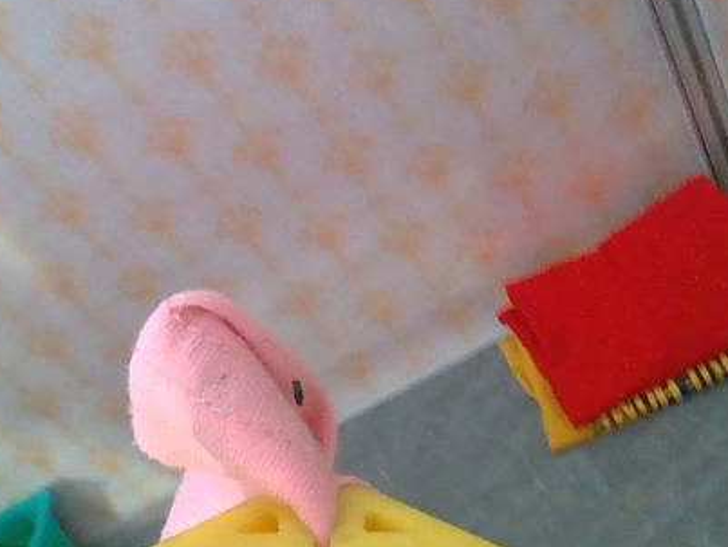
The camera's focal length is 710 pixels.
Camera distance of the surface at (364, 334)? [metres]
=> The depth is 0.878 m.
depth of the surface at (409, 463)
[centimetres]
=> 78.5 cm from the camera.
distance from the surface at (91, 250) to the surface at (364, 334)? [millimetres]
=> It's about 337 mm.
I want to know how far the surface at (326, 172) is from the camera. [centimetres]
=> 75.9 cm from the camera.
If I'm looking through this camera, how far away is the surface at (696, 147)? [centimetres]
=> Approximately 80.1 cm.
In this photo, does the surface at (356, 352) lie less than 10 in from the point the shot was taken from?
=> No.
